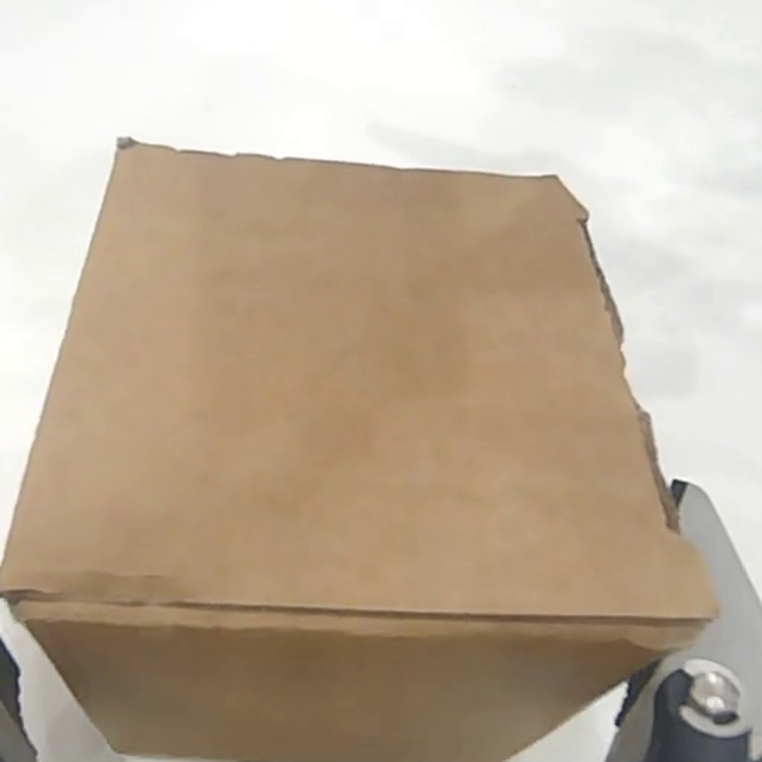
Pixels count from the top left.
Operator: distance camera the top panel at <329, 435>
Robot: About 92 mm.
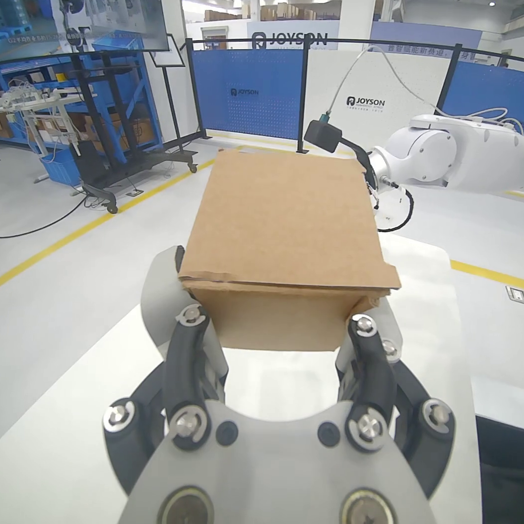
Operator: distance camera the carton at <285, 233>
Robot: About 100 mm.
